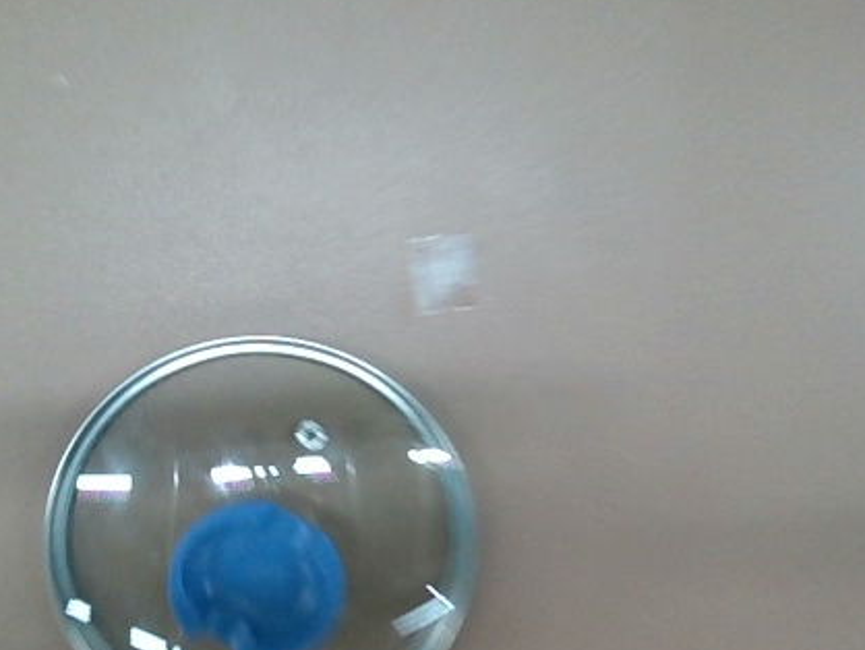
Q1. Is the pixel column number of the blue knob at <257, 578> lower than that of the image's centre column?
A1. yes

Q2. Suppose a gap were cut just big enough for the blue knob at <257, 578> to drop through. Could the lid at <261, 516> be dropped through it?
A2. no

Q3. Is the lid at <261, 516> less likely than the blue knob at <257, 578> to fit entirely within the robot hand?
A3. yes

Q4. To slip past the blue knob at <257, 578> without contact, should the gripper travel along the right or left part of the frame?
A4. right

